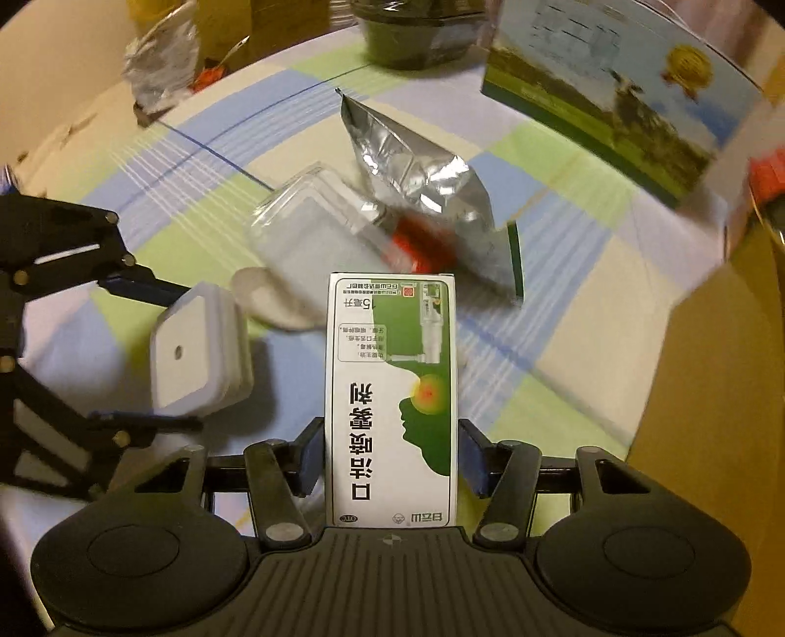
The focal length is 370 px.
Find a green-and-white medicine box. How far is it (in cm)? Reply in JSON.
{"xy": [392, 398], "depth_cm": 13.5}
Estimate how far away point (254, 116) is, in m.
0.33
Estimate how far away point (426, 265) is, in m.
0.23
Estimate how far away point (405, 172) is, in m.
0.22
